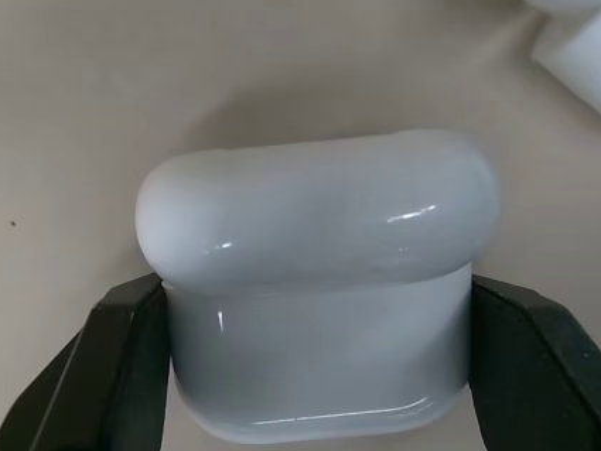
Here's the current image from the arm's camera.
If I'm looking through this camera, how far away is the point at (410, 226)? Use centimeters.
roughly 7.6 centimeters

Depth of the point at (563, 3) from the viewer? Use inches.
roughly 3.0 inches

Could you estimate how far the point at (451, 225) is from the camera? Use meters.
roughly 0.077 meters

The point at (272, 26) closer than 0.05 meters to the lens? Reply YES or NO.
NO

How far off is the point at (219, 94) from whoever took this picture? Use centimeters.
roughly 8.7 centimeters

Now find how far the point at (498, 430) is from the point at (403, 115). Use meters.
roughly 0.050 meters

